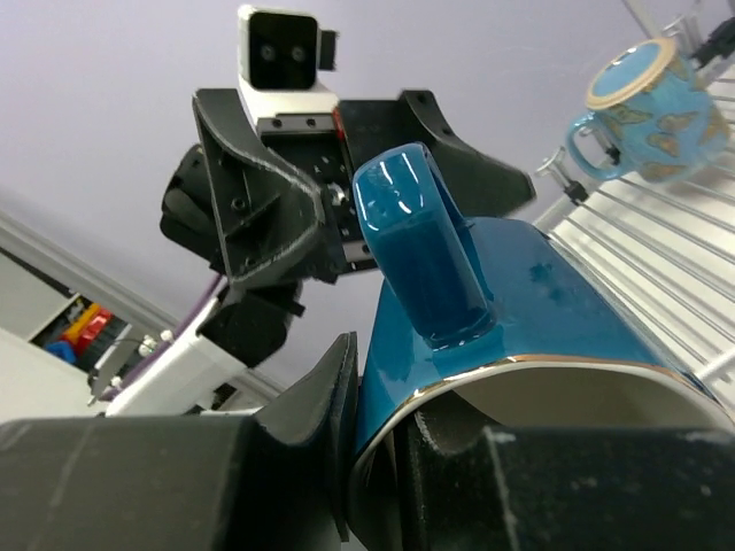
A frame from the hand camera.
[request] what's the real distance the point at (28, 137) to the point at (178, 265)
Measure in metres.
[reply] Roughly 0.242 metres.
[request] Camera-to-point at (178, 265) range? Measure in metres.
[reply] Somewhere near 0.669 metres.
[request] Please tell me the depth of the point at (28, 137) as seen from the camera. Measure in metres.
[reply] That's 0.572 metres.
[request] Tell me which of the point at (706, 307) and the point at (450, 150) is more distant from the lens.
[reply] The farther one is the point at (706, 307).
[request] Is the distance from the camera to the point at (675, 129) smaller than the distance from the camera to the point at (0, 354)?
[reply] yes
